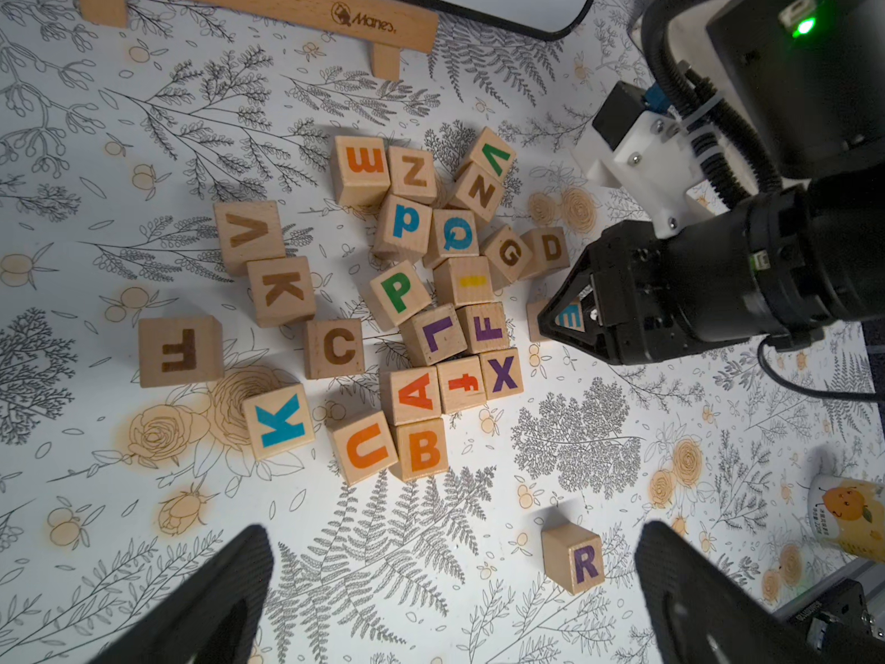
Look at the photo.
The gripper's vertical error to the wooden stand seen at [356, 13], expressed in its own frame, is 14 centimetres up.
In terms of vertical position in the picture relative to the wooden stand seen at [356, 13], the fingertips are further down.
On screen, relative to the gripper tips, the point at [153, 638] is lower.
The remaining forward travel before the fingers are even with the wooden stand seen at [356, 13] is 20 centimetres.
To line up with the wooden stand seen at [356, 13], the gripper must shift left.
